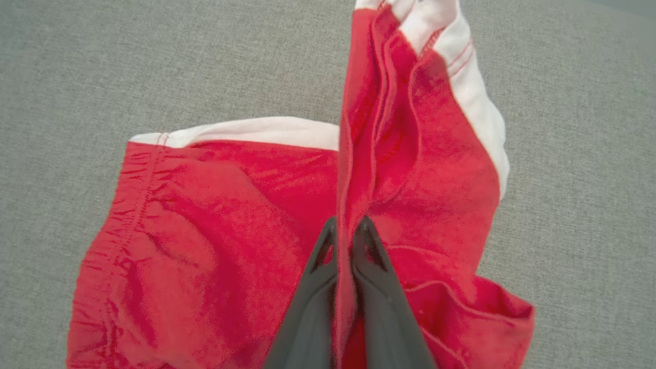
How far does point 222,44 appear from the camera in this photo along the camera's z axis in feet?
0.723

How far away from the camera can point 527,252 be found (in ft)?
0.607

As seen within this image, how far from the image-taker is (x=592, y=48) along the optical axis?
0.235 meters

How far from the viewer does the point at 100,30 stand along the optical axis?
22.2 centimetres

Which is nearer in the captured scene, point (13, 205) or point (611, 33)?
point (13, 205)

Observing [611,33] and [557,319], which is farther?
[611,33]

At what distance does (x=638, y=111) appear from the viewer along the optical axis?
0.715 ft

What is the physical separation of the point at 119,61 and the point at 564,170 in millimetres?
306

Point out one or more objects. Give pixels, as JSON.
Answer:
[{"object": "elastic waistband", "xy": [121, 258]}]

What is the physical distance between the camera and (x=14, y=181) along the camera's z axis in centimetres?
19.2

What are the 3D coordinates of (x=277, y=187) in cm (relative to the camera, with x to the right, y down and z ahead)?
(-2.7, 0.2, 17.1)

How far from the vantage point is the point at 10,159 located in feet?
0.642

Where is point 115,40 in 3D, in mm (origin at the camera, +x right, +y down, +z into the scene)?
(-147, -100, 220)

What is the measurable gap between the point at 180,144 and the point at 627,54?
331mm

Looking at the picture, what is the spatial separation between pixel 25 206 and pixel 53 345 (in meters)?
0.084

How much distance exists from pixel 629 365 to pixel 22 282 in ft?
1.195

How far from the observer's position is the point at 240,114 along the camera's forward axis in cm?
20.4

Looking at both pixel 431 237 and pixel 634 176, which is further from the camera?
pixel 634 176
